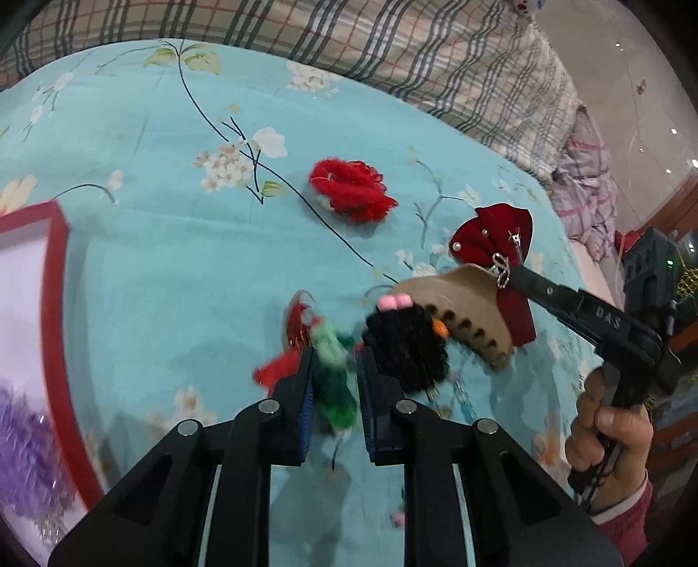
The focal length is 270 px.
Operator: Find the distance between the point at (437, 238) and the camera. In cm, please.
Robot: 22.8 cm
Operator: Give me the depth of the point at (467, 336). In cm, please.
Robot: 18.2 cm
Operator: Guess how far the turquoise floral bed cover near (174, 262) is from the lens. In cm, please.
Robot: 14.3 cm
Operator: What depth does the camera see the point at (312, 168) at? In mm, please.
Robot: 207 mm
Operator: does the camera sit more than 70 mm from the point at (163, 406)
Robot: Yes
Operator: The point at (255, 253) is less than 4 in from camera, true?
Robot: No
